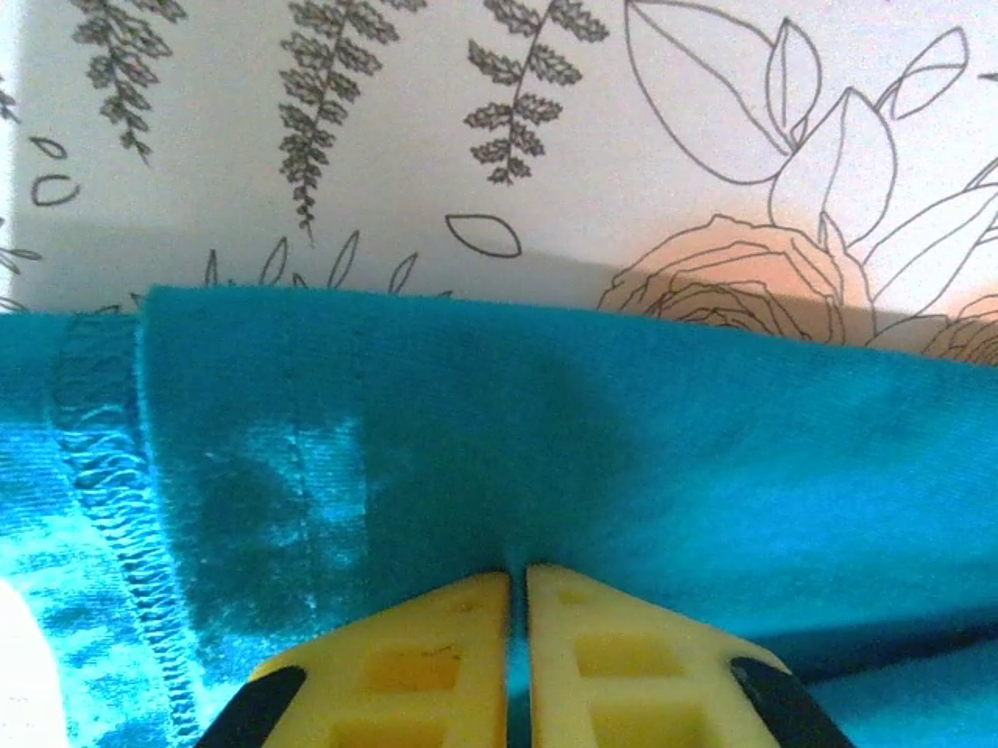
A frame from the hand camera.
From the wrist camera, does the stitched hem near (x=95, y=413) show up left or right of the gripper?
left

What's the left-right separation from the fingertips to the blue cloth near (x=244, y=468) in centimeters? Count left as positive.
3.2

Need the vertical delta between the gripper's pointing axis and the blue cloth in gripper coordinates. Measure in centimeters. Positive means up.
3.2

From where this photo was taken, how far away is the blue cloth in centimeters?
6.9

